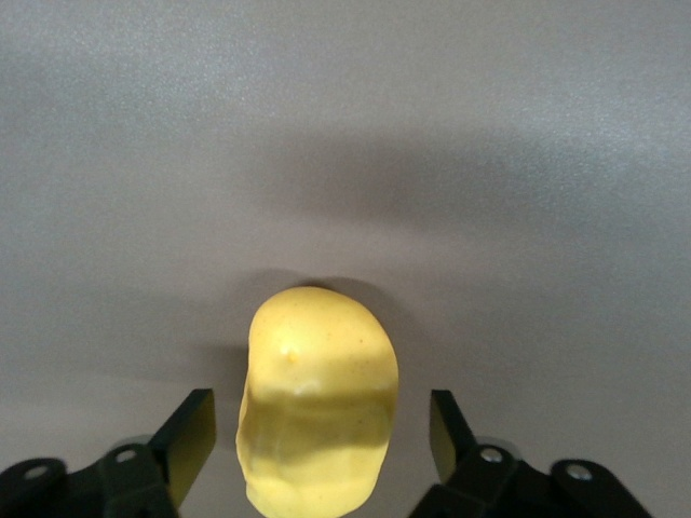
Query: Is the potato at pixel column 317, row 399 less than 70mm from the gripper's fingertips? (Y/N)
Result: Y.
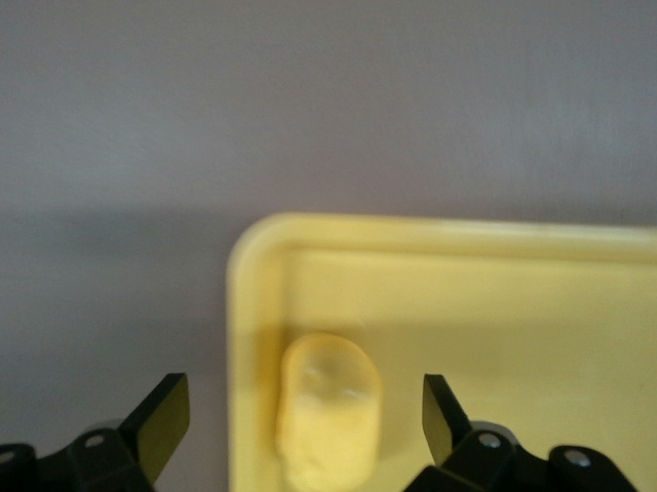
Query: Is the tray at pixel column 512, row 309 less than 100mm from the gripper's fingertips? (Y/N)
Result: N.
